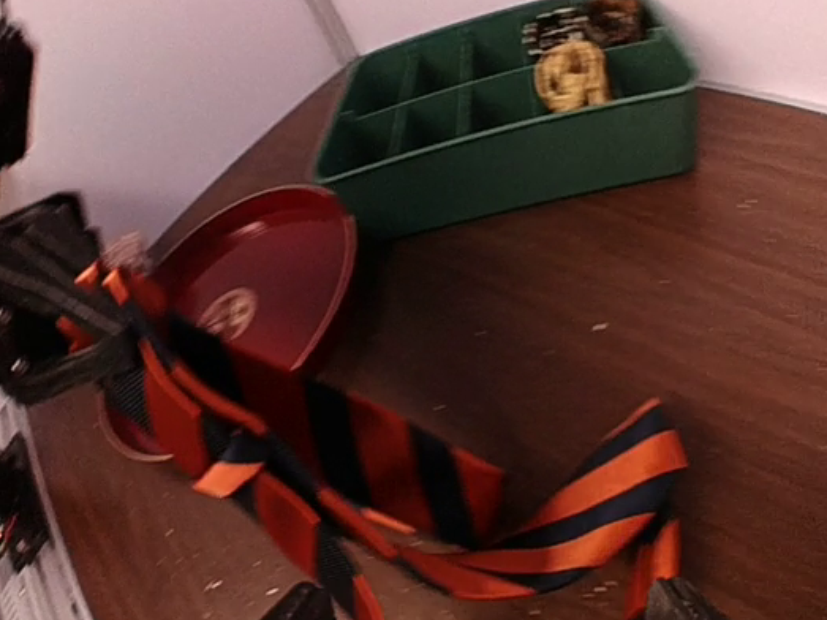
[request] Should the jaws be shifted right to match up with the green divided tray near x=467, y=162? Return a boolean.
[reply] False
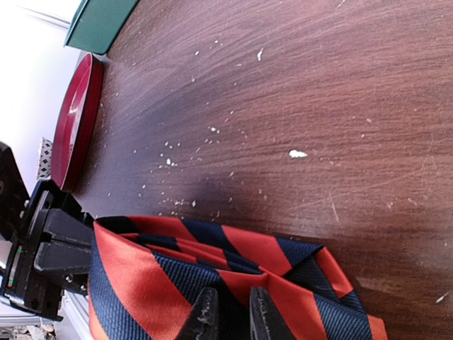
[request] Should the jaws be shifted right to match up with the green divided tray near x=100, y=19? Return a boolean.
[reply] False
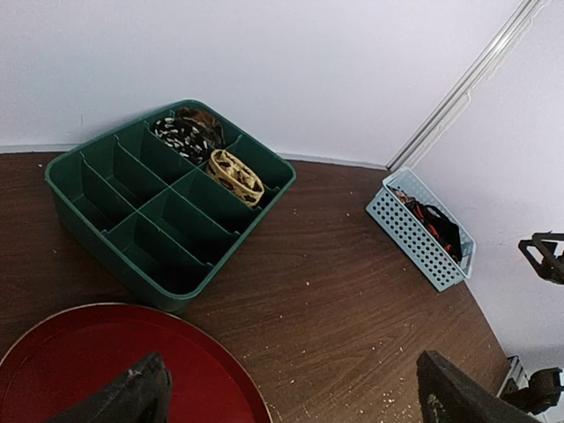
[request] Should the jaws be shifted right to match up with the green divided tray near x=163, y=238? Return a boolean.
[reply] False
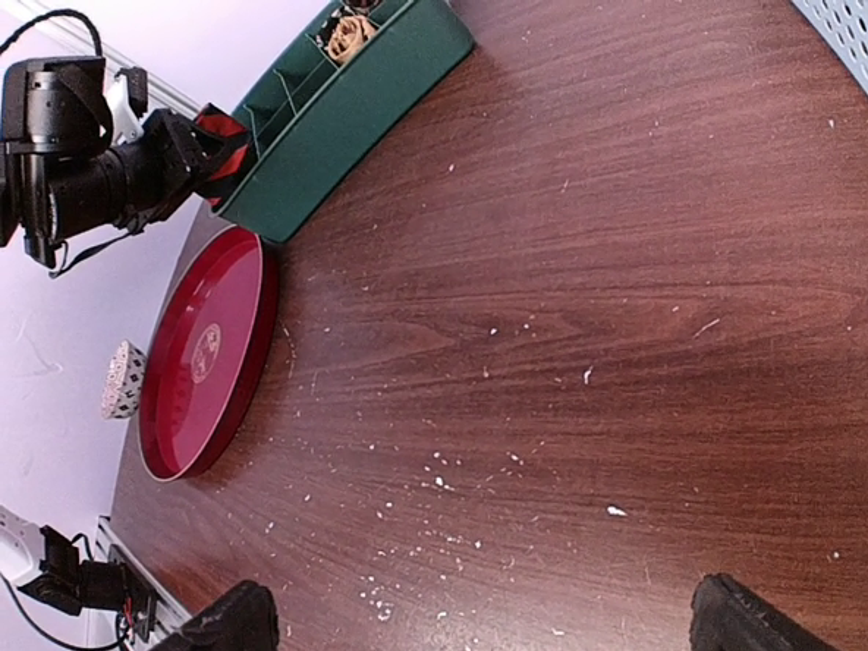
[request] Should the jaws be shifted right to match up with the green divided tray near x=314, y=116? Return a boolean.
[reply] False
